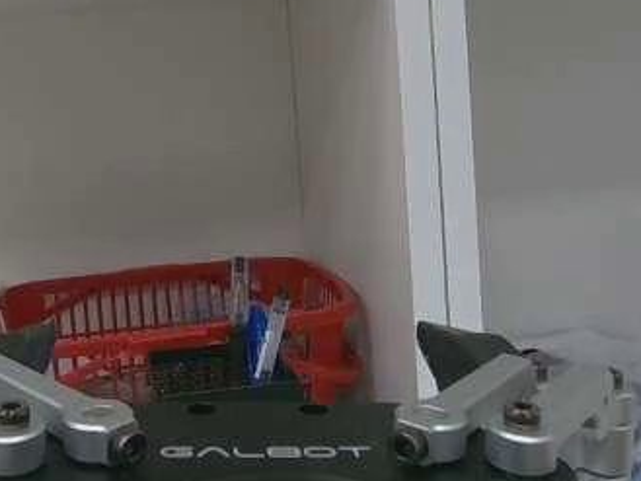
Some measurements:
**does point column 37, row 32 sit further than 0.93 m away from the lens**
No.

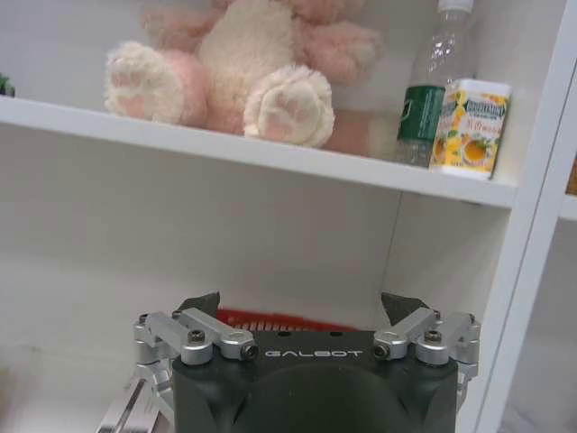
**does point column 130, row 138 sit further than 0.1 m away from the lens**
Yes.

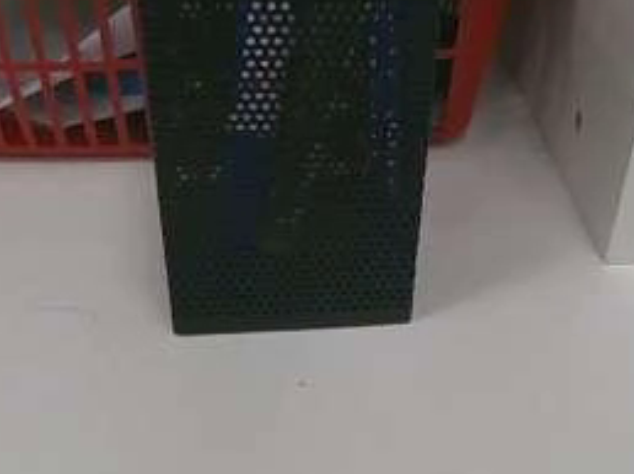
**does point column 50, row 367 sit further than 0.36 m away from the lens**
No.

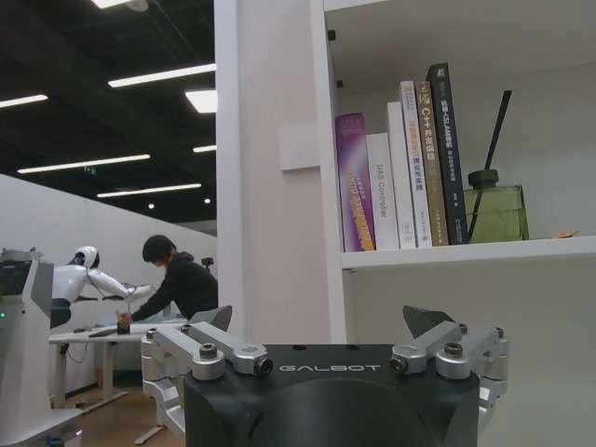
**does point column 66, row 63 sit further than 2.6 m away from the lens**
Yes.

